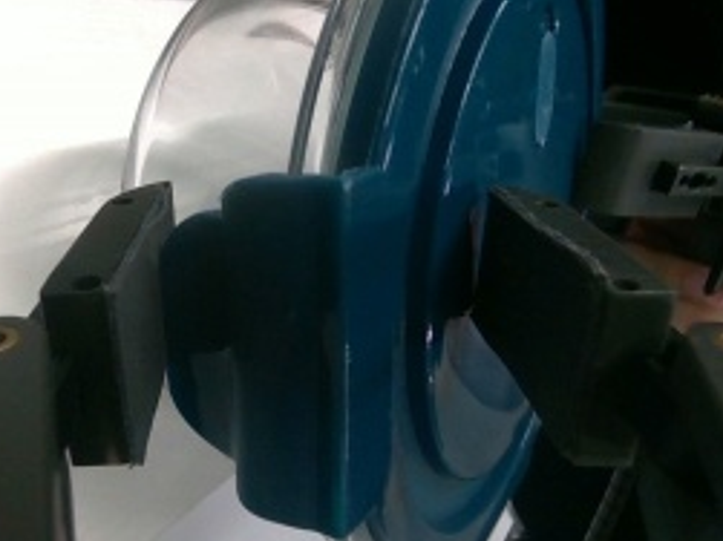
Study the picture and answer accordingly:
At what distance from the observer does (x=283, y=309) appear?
0.288ft

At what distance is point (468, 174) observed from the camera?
0.352ft

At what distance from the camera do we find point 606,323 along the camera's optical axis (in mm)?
81

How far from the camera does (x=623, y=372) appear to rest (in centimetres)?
8.3

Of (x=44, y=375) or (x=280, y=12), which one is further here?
(x=280, y=12)

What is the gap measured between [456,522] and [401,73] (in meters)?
0.108

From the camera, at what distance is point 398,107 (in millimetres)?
89

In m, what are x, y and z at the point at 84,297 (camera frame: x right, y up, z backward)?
(-0.033, -0.003, -0.072)

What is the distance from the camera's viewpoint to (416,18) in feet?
0.292

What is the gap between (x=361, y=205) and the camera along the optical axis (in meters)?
0.083

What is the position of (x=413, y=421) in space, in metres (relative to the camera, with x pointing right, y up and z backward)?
(0.009, -0.027, -0.116)

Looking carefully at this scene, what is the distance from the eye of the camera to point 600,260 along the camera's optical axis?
3.35 inches

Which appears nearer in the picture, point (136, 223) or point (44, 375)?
point (44, 375)

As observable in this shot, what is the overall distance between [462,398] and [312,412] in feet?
0.167

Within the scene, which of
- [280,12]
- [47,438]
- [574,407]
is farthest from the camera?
[280,12]

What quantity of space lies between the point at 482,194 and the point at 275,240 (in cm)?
4.8

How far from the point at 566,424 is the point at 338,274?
0.123 ft

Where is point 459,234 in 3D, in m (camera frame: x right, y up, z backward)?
(0.016, 0.006, -0.109)

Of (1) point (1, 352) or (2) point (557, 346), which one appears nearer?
(1) point (1, 352)

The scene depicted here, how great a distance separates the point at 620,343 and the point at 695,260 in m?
0.175

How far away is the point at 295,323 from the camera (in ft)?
0.289

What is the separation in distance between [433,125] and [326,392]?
44 mm

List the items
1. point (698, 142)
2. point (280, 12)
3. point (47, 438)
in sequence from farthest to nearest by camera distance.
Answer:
point (698, 142) > point (280, 12) > point (47, 438)
